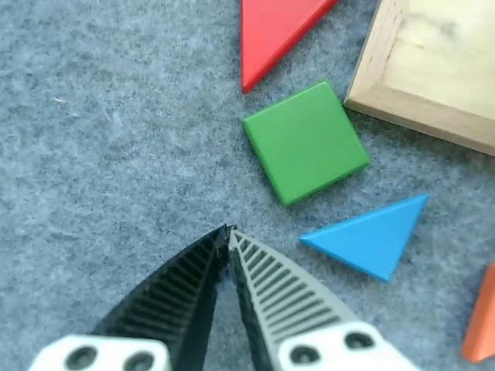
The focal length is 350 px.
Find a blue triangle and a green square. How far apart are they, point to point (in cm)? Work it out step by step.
Blue triangle: at (370, 235), depth: about 12.3 cm
Green square: at (305, 141), depth: about 12.5 cm
Gap in the image plane: about 4.0 cm
Depth gap = 12.5 - 12.3 = 0.2 cm
Straight-line distance = sqrt(gap in the image plane^2 + depth gap^2) = sqrt(4.0^2 + 0.2^2) = 4.0 cm
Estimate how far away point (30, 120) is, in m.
0.141
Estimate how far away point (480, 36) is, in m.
0.131
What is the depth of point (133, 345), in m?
0.073
